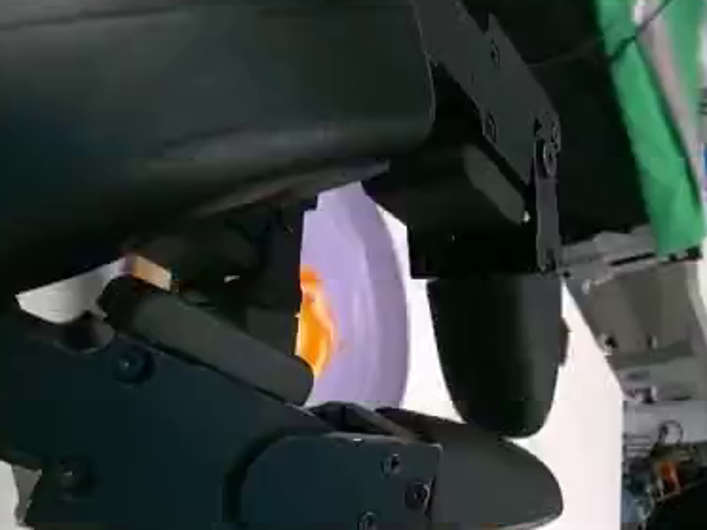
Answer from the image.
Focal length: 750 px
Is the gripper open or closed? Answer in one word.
Open
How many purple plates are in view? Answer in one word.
One
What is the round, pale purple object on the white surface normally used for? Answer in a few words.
Holding or serving food
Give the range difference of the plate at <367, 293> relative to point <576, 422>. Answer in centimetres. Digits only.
-26.9
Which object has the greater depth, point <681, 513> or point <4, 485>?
point <681, 513>
